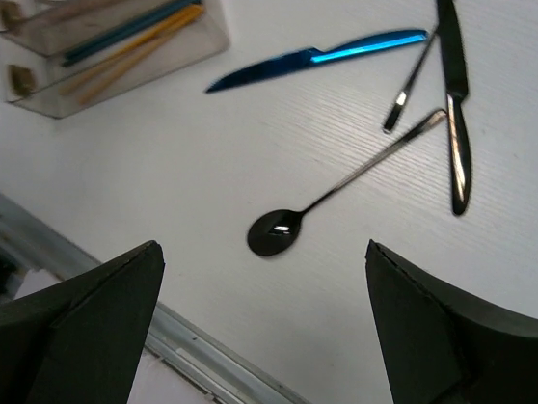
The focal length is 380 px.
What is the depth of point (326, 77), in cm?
35.6
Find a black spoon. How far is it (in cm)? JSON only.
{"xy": [274, 231], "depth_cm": 33.9}
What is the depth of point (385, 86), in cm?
34.2
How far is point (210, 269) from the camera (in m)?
0.375
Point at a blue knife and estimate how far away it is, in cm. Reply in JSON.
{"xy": [310, 58], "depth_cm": 35.9}
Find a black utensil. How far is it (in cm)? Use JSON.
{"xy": [405, 93], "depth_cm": 33.6}
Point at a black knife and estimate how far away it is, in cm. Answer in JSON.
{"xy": [451, 48], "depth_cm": 32.6}
